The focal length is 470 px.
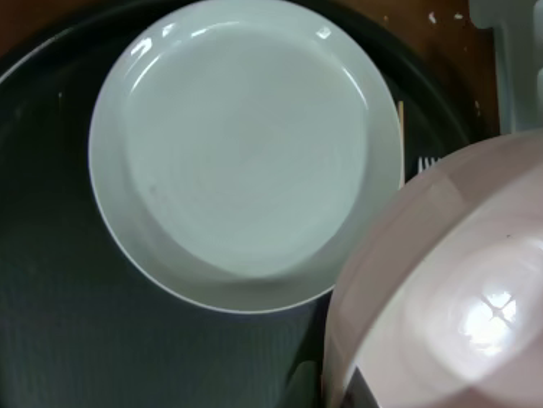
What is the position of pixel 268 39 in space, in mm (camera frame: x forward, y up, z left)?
(292, 100, 1)

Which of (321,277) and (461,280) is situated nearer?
(461,280)

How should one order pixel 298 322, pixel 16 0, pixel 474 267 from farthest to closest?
pixel 298 322, pixel 16 0, pixel 474 267

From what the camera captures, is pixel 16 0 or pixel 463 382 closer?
pixel 463 382

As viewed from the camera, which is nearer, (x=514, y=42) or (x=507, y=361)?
(x=507, y=361)

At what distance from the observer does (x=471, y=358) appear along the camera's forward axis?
0.130 m

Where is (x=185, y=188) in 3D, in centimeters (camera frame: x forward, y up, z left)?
(29.3, 0.9, 5.1)

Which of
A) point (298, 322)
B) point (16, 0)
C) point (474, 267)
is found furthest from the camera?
point (298, 322)

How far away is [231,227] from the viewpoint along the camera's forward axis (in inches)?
11.87

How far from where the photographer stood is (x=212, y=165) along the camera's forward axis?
11.64 inches

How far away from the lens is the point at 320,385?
0.274ft

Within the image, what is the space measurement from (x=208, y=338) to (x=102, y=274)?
2.96 inches

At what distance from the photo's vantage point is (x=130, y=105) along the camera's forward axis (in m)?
0.279

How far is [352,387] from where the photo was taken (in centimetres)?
7.7

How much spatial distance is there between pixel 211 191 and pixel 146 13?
0.344ft

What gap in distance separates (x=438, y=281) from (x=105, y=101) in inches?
8.29

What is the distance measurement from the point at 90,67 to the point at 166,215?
93 mm

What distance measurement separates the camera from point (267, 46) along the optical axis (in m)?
0.293

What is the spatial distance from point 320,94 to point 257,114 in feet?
0.142

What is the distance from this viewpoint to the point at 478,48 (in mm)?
329

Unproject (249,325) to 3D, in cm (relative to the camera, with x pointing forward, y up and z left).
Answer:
(31.0, -8.0, 1.3)

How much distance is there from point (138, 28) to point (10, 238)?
0.138m

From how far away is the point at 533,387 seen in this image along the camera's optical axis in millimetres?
130
